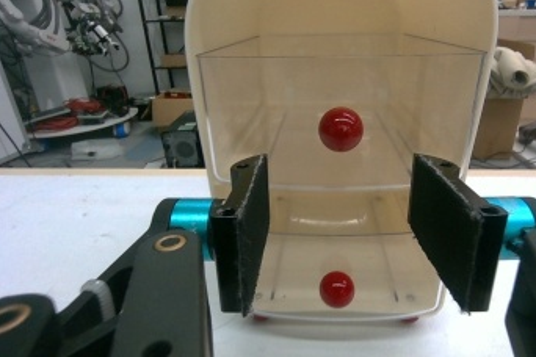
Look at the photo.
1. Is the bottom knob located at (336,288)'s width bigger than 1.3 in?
No.
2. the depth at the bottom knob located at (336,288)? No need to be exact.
Roughly 16 cm from the viewpoint.
